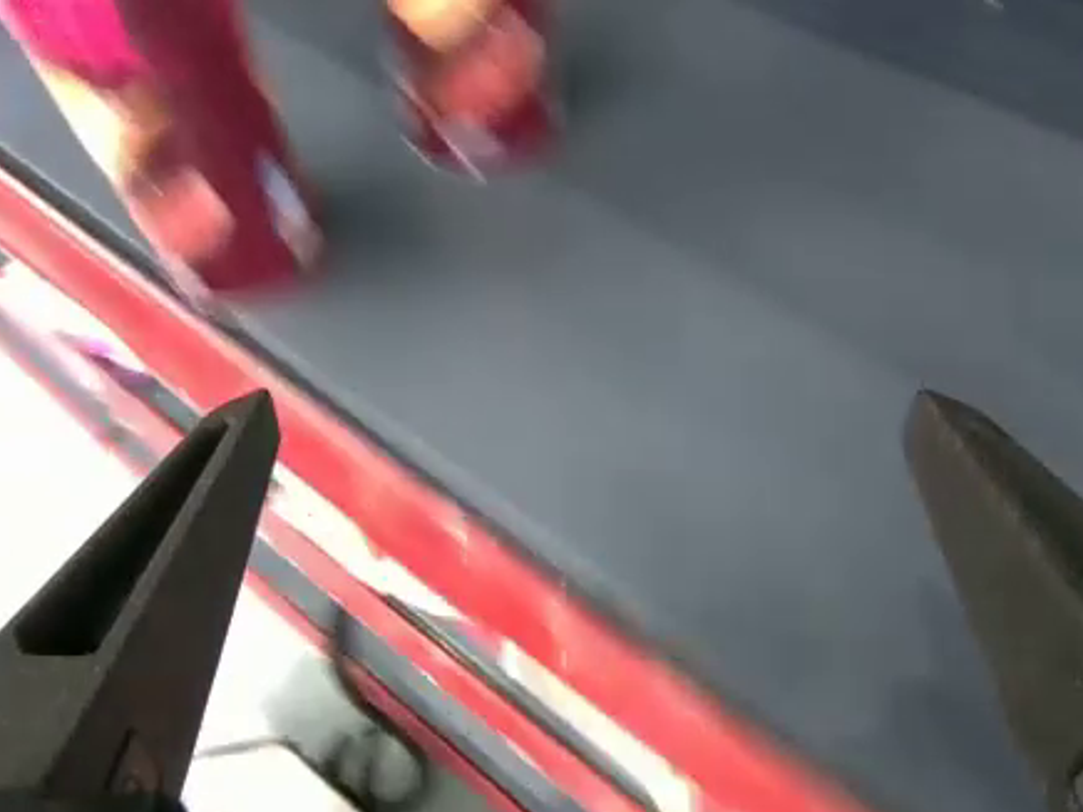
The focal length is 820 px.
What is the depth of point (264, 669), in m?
1.15
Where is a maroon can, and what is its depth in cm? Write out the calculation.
Pixel: (473, 63)
Edges: (399, 92), (553, 80)
Size in the image = √((553 − 399)² + (92 − 80)²) = 154 px
Physical size ≈ 6.2 cm
Distance from the camera = focal length × physical size / size in the image = 820 × 6.2 / 154 = 33.0 cm
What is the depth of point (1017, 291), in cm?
30.2
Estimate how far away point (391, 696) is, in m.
1.11
